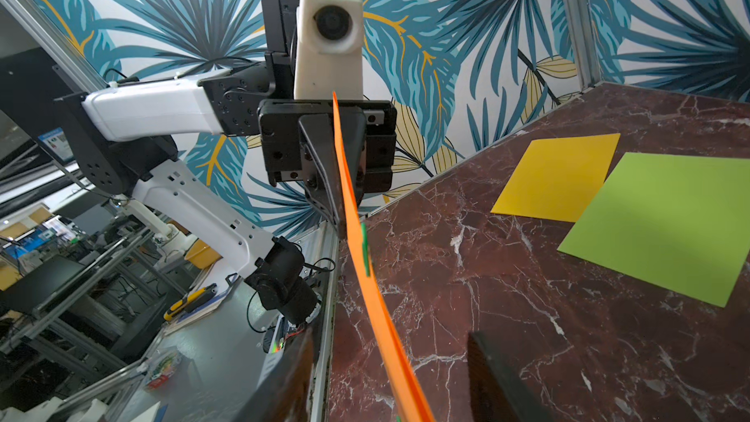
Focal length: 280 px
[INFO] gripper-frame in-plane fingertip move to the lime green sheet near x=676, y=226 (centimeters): right by 33.4; down by 9.4
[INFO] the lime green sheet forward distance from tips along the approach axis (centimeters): 21.1
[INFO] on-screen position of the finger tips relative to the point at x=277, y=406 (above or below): above
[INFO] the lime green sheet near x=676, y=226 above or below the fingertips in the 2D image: above
